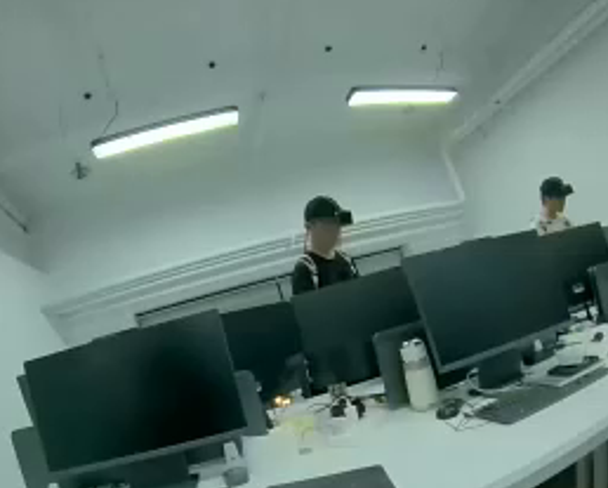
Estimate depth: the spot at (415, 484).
About 54.2 cm.
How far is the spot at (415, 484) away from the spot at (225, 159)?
I get 410.6 cm.
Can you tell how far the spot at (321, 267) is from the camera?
Looks like 190.3 cm.
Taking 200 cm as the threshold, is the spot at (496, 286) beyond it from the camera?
Nope.
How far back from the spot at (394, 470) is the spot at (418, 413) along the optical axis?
My estimate is 35.5 cm.
